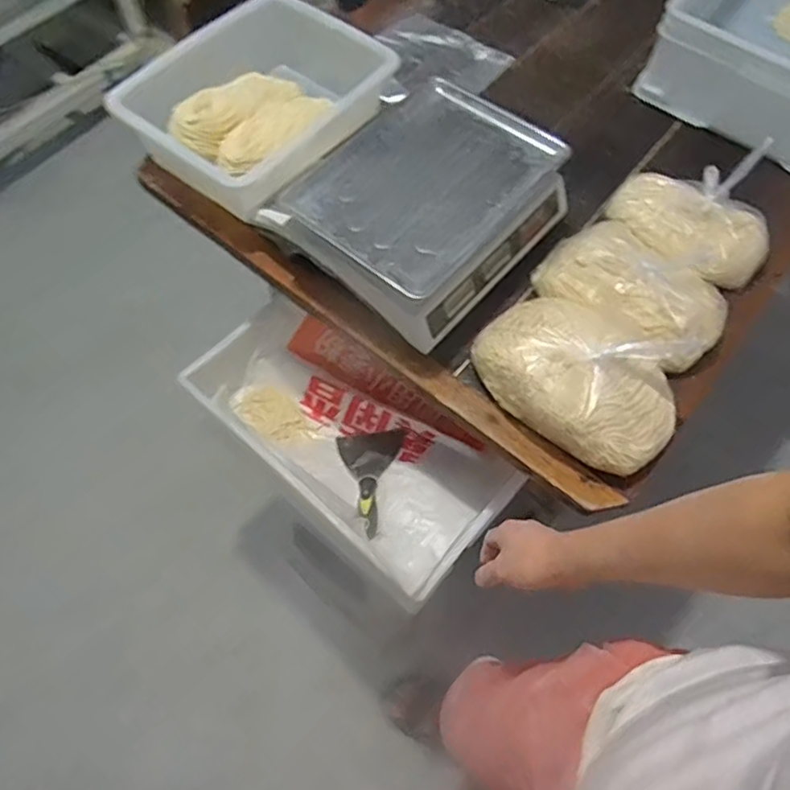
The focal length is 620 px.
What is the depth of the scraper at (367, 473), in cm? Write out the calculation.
Opposite edges: (372, 432), (371, 539)
Real size ~ 16.5 cm
Size in pixels = sqrt((372 - 371)**2 + (539 - 432)**2) = 107 px
Depth = focal length * real size / size in pixels = 620 * 16.5 / 107 = 95.6 cm
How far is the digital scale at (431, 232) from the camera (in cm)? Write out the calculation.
Opposite edges: (510, 113), (341, 284)
Real size ~ 32.9 cm
Size in pixels = sqrt((510 - 341)**2 + (284 - 113)**2) = 240 px
Depth = focal length * real size / size in pixels = 620 * 32.9 / 240 = 85.0 cm
